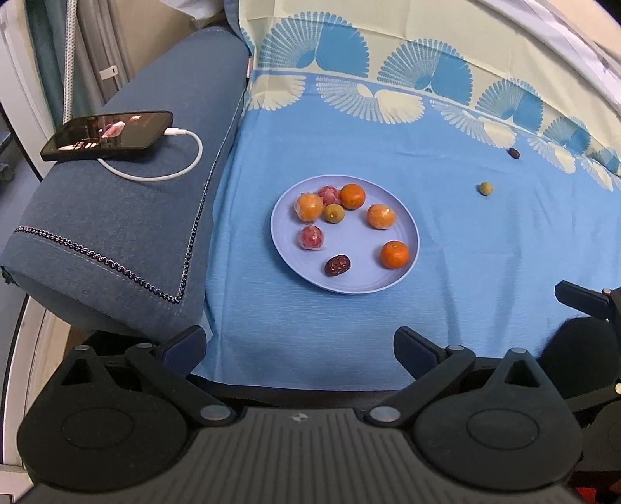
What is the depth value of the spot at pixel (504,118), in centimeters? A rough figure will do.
63 centimeters
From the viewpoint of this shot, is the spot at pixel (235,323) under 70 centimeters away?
yes
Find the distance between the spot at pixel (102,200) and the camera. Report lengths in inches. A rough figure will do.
8 inches
